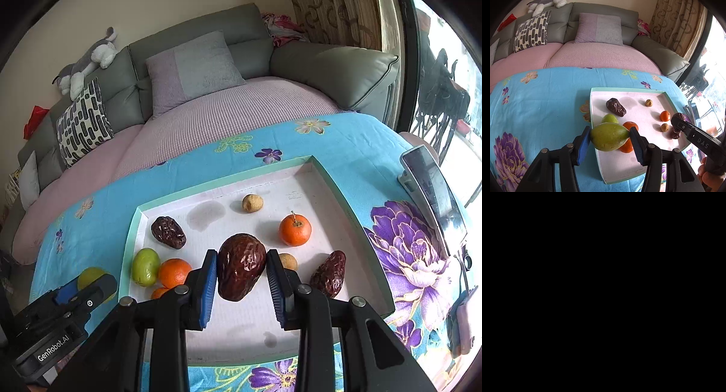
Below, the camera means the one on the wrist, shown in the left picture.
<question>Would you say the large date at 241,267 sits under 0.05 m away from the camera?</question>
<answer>No.</answer>
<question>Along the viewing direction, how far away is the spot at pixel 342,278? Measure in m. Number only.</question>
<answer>0.143</answer>
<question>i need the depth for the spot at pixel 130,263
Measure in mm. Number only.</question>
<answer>221</answer>
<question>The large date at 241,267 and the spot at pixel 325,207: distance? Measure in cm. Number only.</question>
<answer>16.8</answer>
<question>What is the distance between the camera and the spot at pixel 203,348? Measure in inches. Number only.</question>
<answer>6.0</answer>
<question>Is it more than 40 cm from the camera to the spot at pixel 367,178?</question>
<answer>No.</answer>
